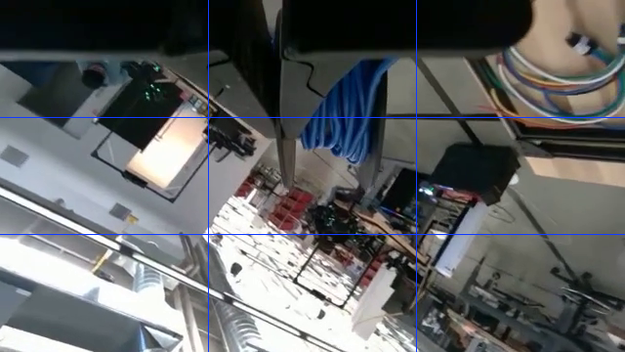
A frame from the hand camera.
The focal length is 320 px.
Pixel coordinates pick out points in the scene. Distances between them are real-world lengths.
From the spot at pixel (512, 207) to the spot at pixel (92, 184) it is four hundred eighty centimetres.
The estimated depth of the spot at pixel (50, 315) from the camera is two hundred seventeen centimetres.
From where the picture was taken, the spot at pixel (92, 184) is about four hundred four centimetres away.
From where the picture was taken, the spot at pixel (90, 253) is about three hundred fifty-two centimetres away.
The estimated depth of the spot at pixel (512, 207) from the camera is two hundred seventy-seven centimetres.
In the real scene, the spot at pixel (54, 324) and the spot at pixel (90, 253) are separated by one hundred fifty-one centimetres, point to point.
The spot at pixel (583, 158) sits sixty-one centimetres from the camera.
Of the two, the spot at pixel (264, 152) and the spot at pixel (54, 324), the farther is the spot at pixel (264, 152).
